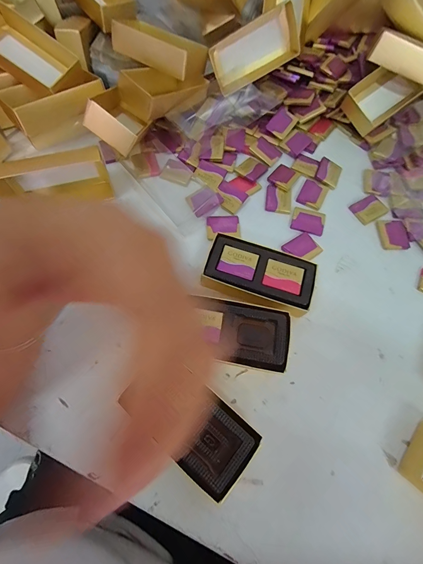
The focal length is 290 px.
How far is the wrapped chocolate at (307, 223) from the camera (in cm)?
35.7
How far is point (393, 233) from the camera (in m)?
0.350
